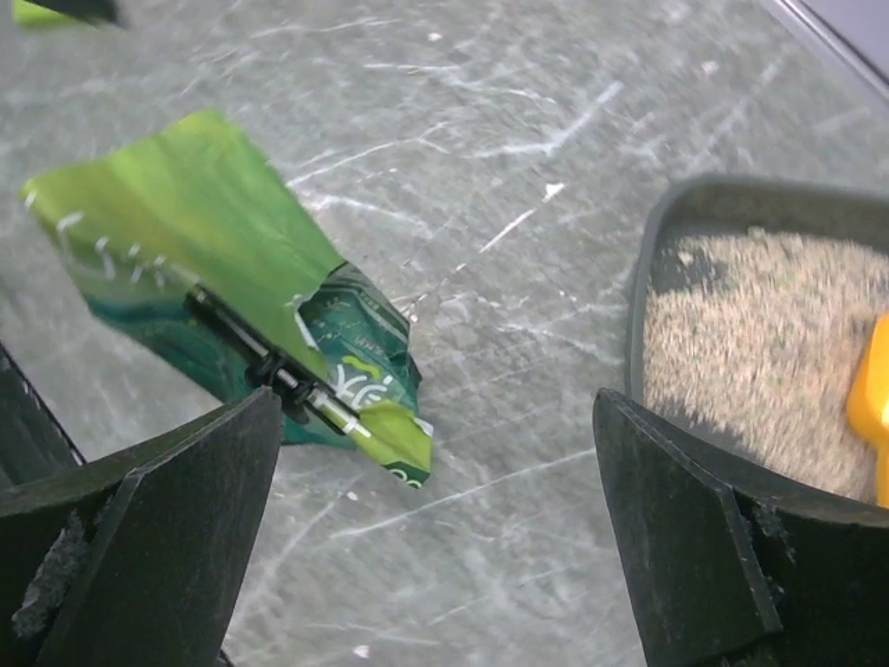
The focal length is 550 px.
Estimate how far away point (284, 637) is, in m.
0.383
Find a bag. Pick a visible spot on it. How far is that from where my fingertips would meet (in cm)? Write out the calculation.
Where the fingertips would meet: at (435, 398), depth ≈ 14.9 cm
Bag: at (209, 249), depth ≈ 27.7 cm
Ahead = object depth - fingertip depth = 27.7 - 14.9 = 12.8 cm
Right of the fingertips ≈ -12.0 cm
Down from the fingertips ≈ -6.0 cm
Total distance = sqrt(ahead^2 + right^2 + down^2) = sqrt(12.8^2 + (-12.0)^2 + (-6.0)^2) = 18.5 cm
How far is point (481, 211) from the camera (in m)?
0.456
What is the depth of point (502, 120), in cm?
47.4
